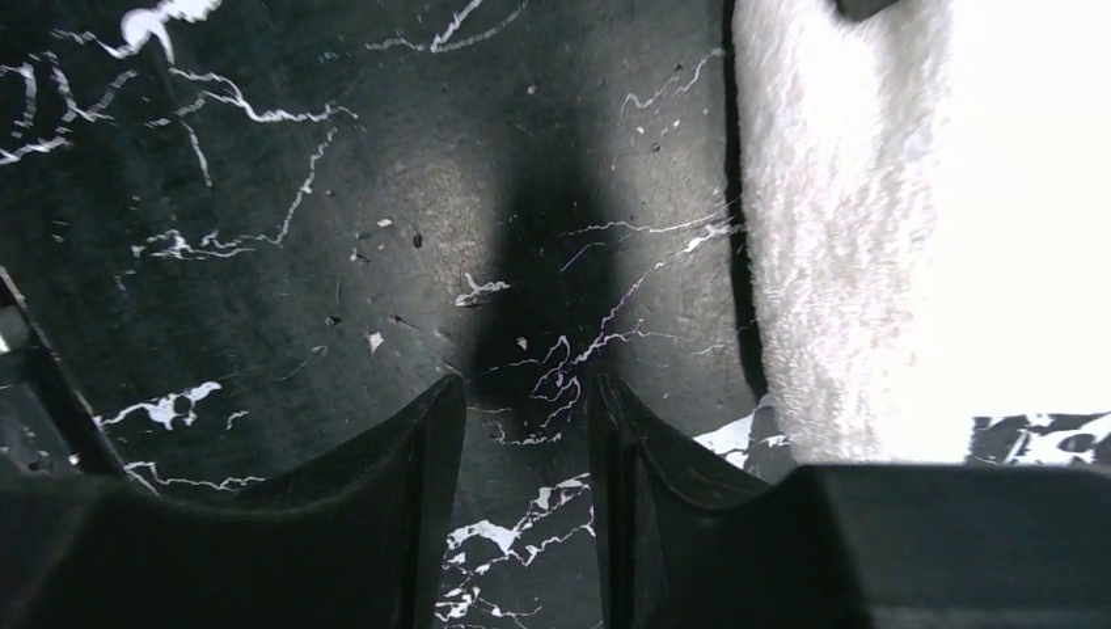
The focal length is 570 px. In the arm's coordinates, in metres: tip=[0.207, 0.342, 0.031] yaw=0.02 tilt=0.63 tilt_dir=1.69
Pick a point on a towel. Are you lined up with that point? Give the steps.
Towel: at (924, 114)
Going straight down, the gripper lands at: (530, 365)
Error right in the picture ≈ 0.088 m
Error up in the picture ≈ 0.067 m
Picture right, in the arm's axes = (cos(yaw), sin(yaw)) = (cos(0.02), sin(0.02)) = (1.000, 0.020)
Picture up, in the arm's axes = (-sin(yaw), cos(yaw)) = (-0.020, 1.000)
Move = error right × picture right + error up × picture up = 0.088 × (1.000, 0.020) + 0.067 × (-0.020, 1.000) = (0.087, 0.069) m
Target = tip + move = (0.207, 0.342) + (0.087, 0.069) = (0.294, 0.411) m
Length of the move = √(0.087² + 0.069²) = 0.111 m
Lined up (within 0.02 m)? 0.111 ≥ 0.02, so no
